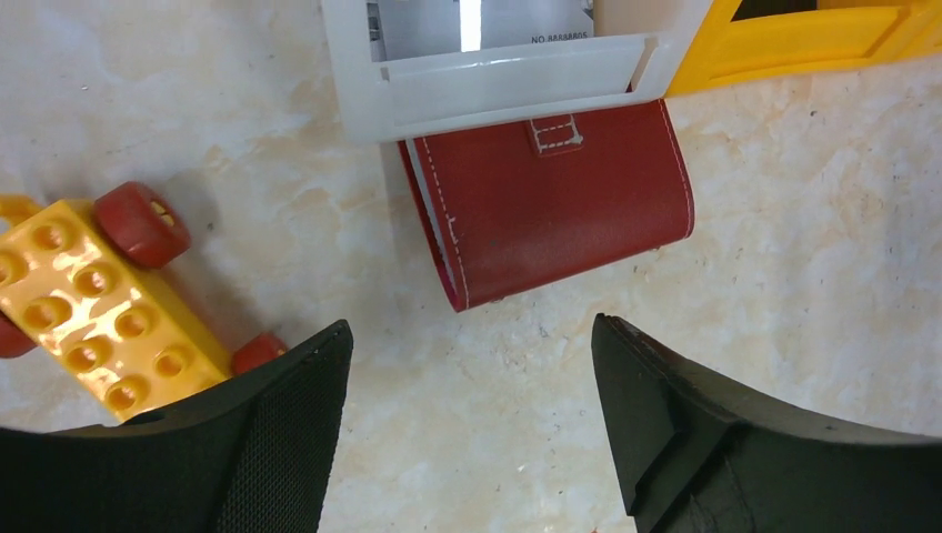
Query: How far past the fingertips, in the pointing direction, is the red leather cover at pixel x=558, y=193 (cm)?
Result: About 5.4 centimeters
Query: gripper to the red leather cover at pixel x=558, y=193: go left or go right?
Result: Right
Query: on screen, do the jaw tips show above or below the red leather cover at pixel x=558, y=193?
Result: Below
